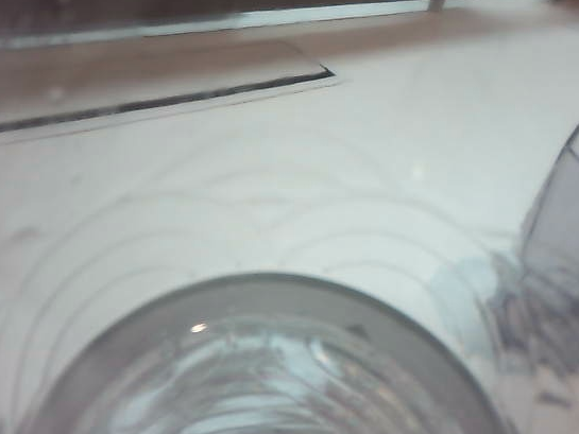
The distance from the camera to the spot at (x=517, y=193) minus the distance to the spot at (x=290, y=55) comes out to -15.9 centimeters.
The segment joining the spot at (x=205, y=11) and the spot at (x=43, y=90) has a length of 20.6 centimeters.
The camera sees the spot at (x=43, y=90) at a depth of 39.5 centimeters.
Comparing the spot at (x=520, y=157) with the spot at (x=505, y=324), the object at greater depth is the spot at (x=520, y=157).
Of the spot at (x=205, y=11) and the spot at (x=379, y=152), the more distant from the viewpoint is the spot at (x=205, y=11).
